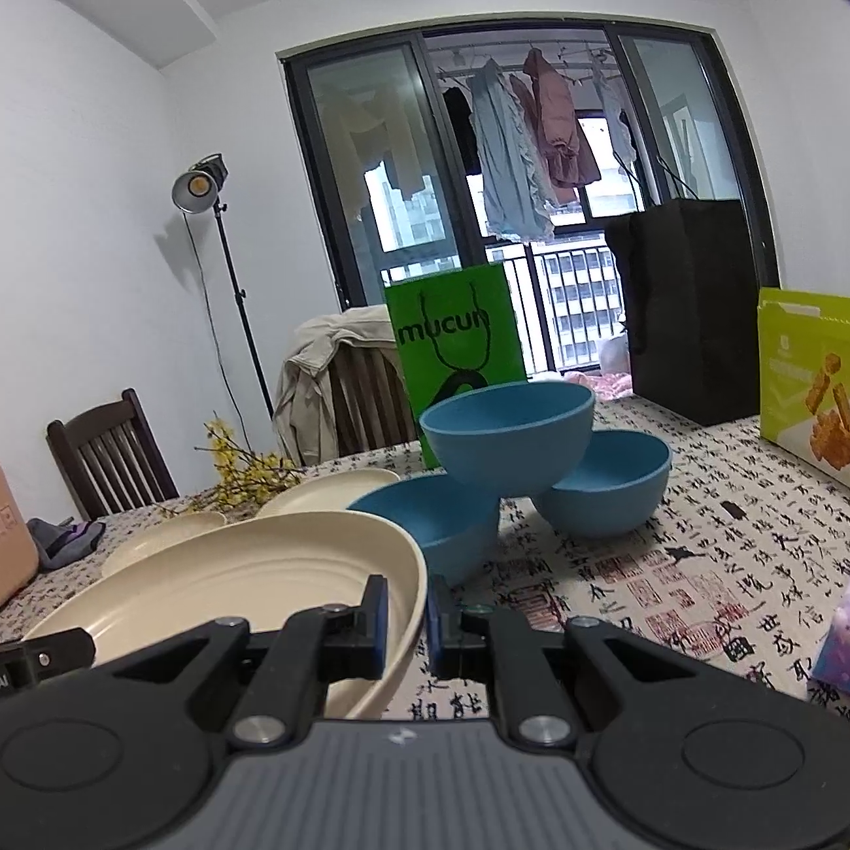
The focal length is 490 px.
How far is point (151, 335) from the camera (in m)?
1.585
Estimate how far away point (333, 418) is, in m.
1.504
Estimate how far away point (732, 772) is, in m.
0.039
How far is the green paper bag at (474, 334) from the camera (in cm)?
70.6
